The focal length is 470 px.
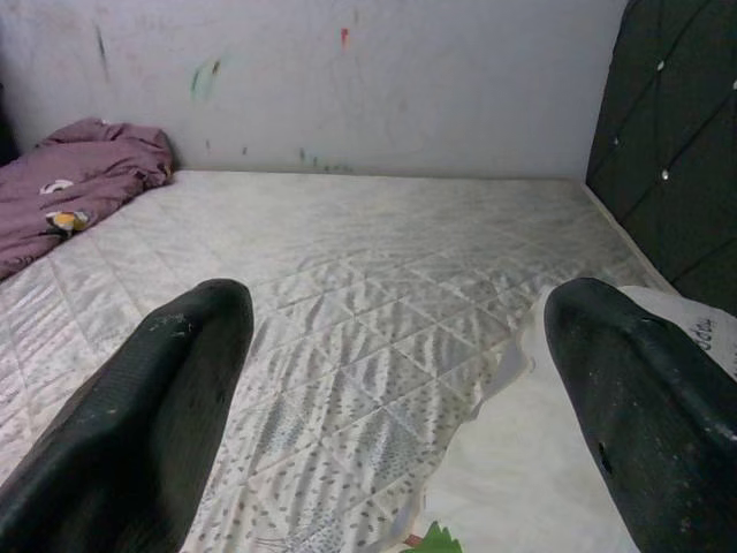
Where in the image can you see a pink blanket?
(69,184)

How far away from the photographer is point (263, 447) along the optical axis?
1.825ft

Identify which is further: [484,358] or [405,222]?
[405,222]

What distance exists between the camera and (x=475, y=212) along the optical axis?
1134 mm

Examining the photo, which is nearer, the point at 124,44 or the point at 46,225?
the point at 46,225

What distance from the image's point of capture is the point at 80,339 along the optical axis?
2.426ft

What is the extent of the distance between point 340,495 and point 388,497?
52 millimetres

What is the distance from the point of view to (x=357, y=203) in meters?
1.190

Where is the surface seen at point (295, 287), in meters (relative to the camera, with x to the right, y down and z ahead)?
(-0.138, 0.020, 0.855)

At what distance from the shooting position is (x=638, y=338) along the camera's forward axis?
71 millimetres

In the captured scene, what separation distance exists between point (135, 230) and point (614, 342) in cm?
116.7

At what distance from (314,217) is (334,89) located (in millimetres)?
414

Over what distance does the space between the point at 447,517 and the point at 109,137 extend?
4.748 ft

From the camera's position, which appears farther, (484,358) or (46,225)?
(46,225)

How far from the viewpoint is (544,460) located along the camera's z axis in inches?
14.42

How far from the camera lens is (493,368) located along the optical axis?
67.2 centimetres

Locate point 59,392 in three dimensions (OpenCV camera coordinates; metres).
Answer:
(-0.427, 0.158, 0.639)

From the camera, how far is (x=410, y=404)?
0.613 meters
